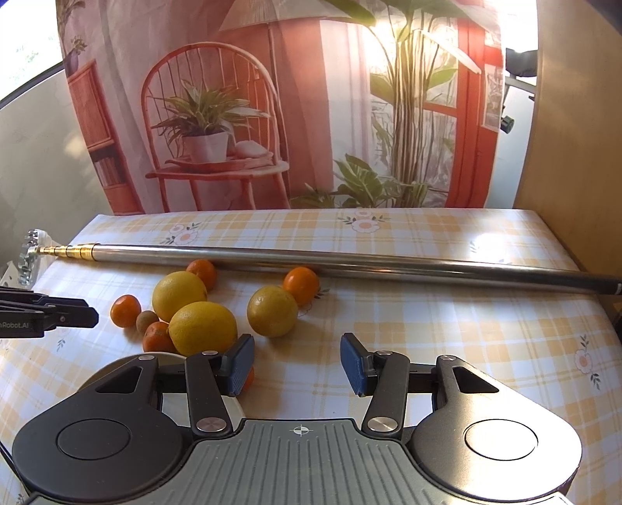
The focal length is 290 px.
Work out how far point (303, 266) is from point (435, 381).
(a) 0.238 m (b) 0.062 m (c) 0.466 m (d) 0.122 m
a
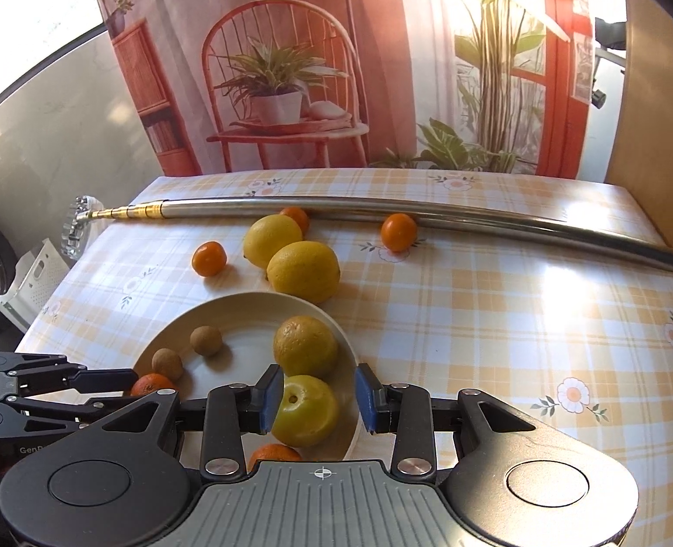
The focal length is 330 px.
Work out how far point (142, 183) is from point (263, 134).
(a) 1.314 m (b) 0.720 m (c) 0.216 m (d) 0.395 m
b
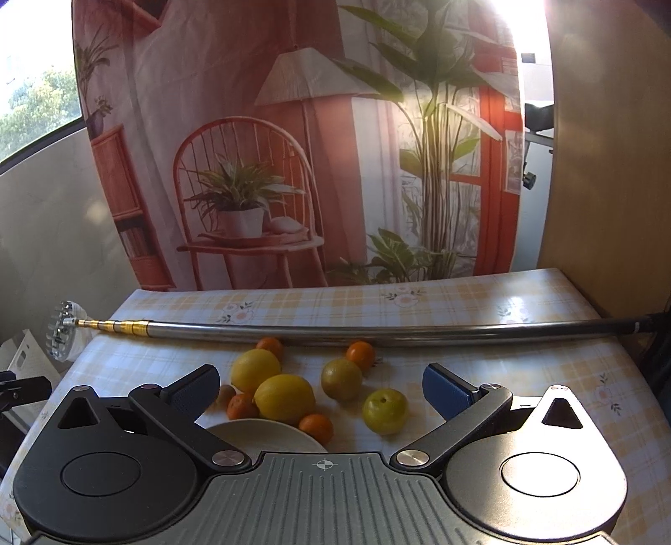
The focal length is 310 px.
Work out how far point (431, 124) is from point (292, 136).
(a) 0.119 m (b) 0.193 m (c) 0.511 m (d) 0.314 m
d
